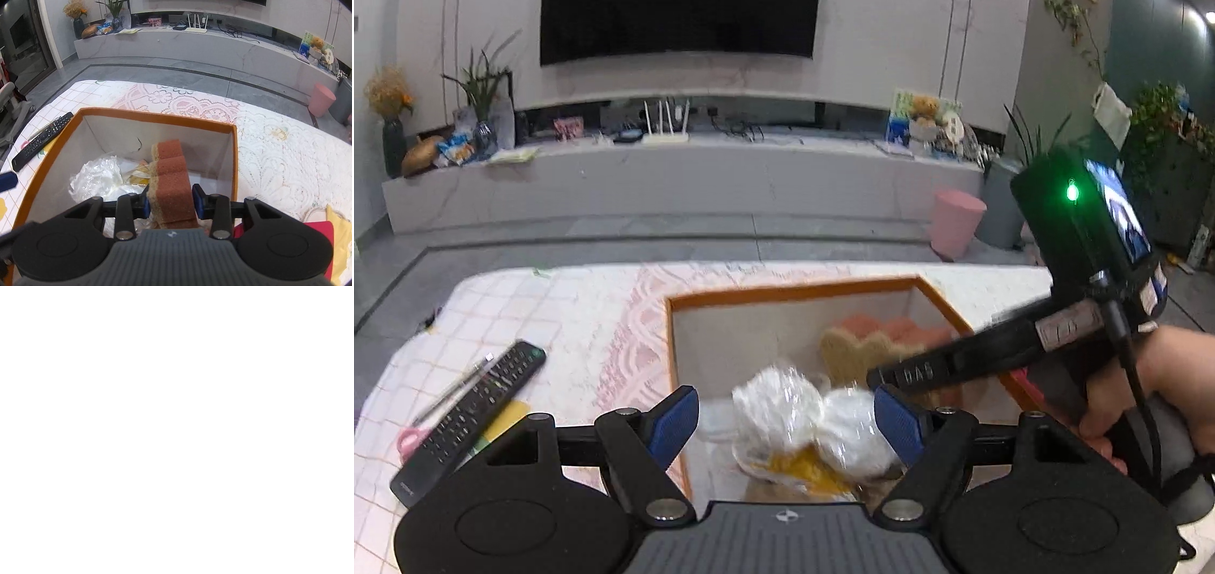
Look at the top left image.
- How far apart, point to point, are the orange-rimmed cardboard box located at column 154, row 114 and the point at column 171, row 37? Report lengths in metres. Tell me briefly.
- Close to 1.47 metres.
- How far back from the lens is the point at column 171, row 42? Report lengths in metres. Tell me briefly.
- Maybe 1.32 metres.
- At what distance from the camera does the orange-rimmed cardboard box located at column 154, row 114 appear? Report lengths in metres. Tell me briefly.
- Maybe 0.19 metres.
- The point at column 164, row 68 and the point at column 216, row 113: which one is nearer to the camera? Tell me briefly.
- The point at column 216, row 113.
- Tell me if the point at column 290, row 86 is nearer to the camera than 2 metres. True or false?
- true
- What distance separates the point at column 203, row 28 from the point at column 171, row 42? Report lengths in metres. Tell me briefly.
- That's roughly 0.34 metres.
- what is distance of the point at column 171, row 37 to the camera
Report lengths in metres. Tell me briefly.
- I'd say 1.28 metres.
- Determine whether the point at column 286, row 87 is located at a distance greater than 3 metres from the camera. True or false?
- false
